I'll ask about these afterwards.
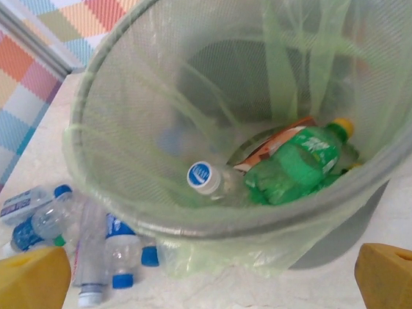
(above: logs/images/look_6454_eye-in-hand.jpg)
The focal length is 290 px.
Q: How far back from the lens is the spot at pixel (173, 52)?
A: 0.313 m
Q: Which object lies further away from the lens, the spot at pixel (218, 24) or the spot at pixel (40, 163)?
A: The spot at pixel (40, 163)
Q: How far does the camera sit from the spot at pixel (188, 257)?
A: 0.206 m
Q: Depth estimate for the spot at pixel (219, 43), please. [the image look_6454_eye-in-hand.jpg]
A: 0.332 m
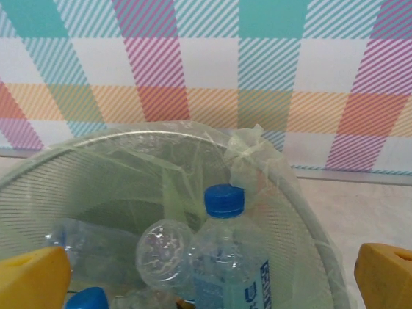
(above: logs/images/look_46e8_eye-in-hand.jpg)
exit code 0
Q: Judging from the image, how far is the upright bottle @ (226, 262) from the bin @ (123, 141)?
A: 0.130 m
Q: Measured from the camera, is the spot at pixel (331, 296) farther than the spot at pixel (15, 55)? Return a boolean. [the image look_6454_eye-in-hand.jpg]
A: False
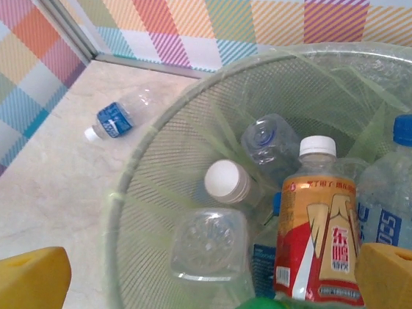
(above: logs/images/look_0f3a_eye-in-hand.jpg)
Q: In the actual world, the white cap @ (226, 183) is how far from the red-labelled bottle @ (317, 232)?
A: 0.093 m
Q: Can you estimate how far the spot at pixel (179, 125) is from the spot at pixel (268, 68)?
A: 0.087 m
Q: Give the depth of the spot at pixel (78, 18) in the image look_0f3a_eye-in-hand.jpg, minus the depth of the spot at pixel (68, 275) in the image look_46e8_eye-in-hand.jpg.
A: 0.633 m
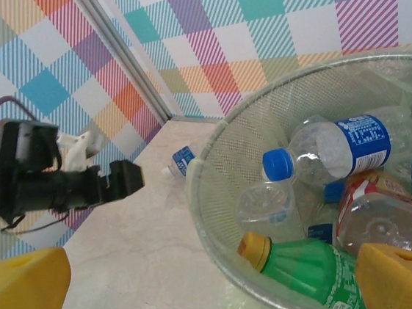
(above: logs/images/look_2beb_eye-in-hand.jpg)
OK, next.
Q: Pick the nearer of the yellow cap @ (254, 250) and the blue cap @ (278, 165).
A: The yellow cap
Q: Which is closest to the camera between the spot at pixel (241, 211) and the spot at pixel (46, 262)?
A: The spot at pixel (46, 262)
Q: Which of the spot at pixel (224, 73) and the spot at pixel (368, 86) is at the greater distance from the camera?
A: The spot at pixel (224, 73)
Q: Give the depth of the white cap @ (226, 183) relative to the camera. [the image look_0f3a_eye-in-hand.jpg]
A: 0.269 m
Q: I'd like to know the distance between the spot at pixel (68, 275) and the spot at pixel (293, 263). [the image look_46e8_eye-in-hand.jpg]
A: 0.150 m
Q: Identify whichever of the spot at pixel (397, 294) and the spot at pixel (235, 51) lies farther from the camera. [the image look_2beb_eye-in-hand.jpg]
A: The spot at pixel (235, 51)
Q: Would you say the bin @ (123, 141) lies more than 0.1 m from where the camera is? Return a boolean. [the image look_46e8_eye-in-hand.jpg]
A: True
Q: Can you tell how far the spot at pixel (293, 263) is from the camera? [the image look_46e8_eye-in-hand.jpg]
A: 0.196 m
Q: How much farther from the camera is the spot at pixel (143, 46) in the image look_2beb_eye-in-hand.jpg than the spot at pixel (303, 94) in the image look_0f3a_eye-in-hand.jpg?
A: 0.565 m
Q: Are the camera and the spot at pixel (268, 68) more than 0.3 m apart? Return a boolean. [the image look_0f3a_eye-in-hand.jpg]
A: False
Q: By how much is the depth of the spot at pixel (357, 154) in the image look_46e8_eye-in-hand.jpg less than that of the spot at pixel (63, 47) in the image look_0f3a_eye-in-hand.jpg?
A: 0.233 m
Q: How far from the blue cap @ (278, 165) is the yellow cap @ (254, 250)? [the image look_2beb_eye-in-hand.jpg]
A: 0.086 m
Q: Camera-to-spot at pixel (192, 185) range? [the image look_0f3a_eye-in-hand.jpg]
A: 0.262 m
